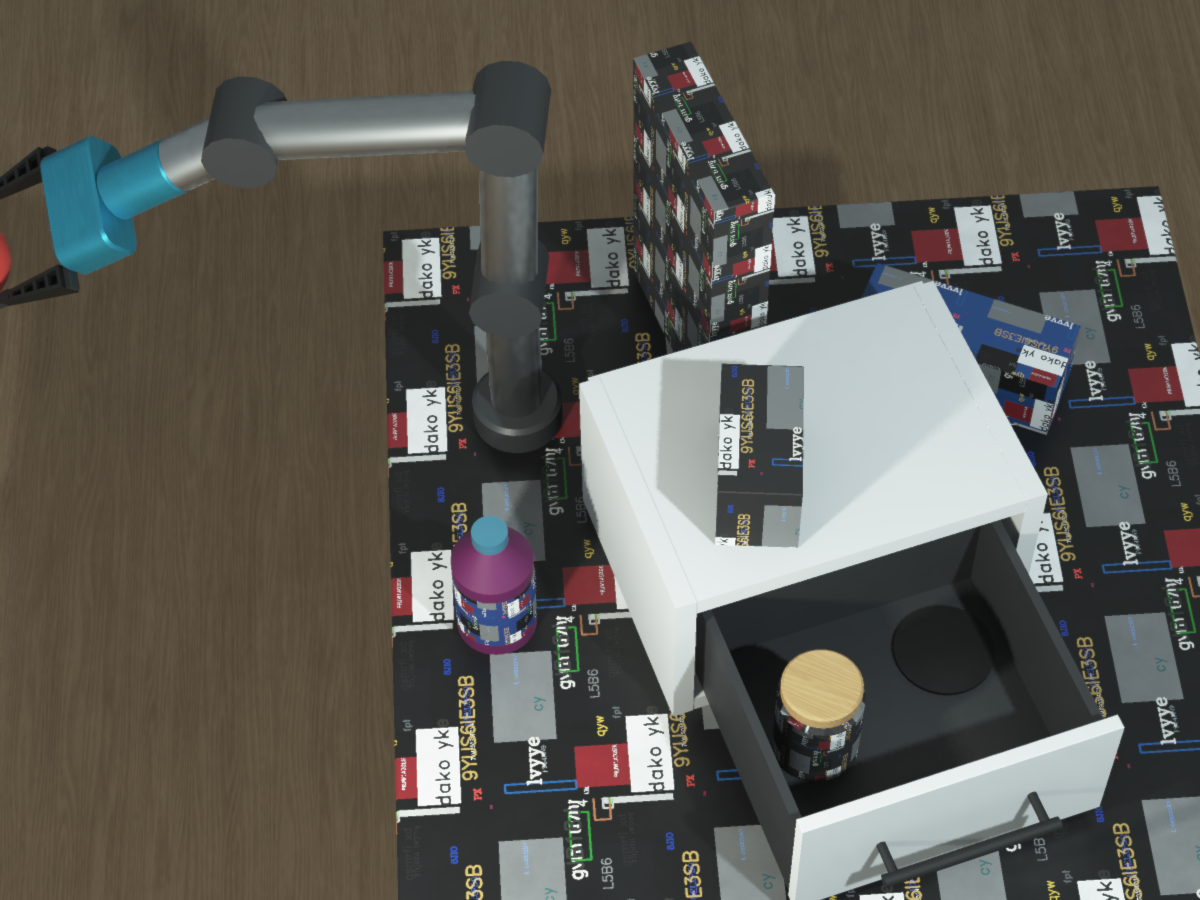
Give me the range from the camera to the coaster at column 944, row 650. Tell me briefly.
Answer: It's 2.21 metres away.
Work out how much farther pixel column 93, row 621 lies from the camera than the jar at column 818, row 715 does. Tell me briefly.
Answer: The gap is 1.18 metres.
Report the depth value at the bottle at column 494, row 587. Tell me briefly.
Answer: I'd say 2.16 metres.
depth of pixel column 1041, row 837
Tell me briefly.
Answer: I'd say 2.14 metres.
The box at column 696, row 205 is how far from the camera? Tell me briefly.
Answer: Its depth is about 2.18 metres.
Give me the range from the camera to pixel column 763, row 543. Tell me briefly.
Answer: It's 2.09 metres away.
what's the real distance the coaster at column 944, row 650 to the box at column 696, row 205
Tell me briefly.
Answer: 0.43 metres or so.
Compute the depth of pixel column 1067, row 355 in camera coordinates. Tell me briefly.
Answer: The depth is 2.32 metres.
